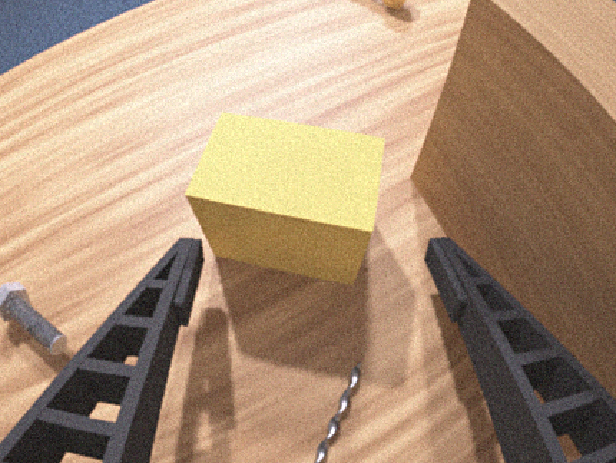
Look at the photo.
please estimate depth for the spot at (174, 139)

About 5.7 in.

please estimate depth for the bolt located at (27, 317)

About 3.9 in.

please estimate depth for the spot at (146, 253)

About 4.8 in.

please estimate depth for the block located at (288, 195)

About 3.5 in.

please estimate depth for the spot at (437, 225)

About 5.1 in.

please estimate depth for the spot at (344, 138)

About 3.9 in.

